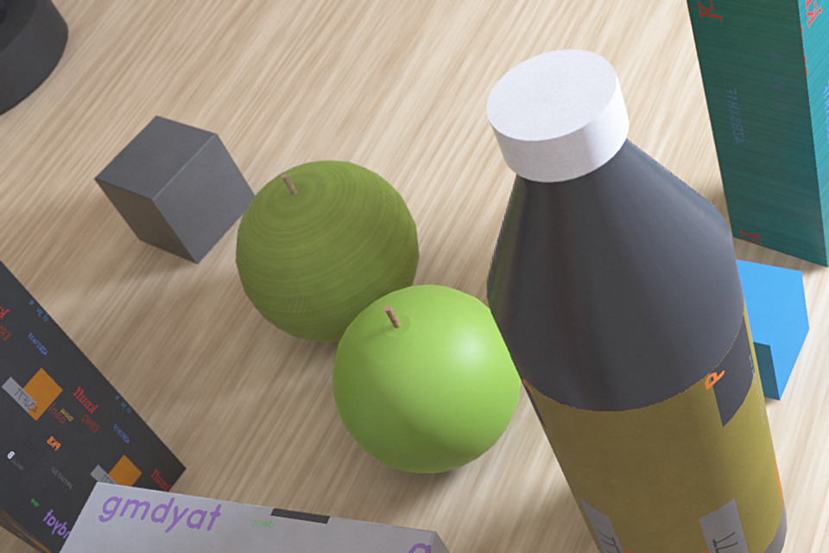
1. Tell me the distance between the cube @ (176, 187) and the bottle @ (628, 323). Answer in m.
0.325 m.
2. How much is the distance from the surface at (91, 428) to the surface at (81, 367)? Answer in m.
0.026 m.
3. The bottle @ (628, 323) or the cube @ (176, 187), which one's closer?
The bottle.
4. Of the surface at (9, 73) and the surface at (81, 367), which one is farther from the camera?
The surface at (9, 73).
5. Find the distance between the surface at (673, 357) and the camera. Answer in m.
0.279 m.
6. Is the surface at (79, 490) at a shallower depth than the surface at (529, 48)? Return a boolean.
True
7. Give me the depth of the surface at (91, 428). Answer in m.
0.440 m.
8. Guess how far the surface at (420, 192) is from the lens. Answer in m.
0.552 m.
